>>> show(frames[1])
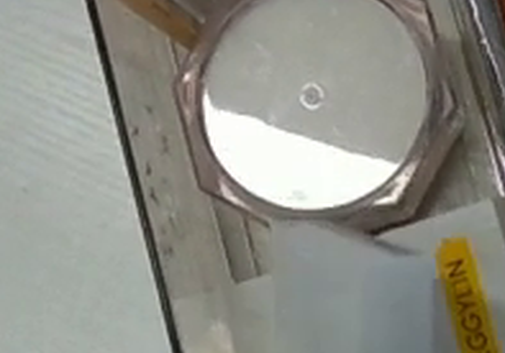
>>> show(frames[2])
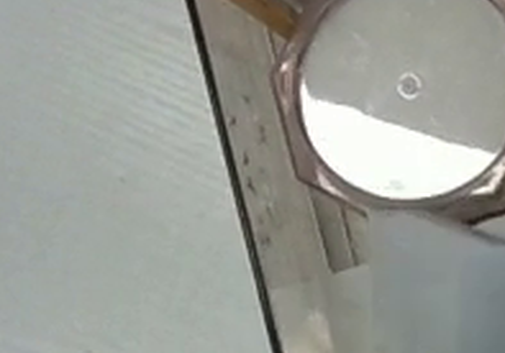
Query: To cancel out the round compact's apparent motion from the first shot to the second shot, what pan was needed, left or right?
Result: right
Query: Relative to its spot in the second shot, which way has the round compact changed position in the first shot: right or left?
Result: left
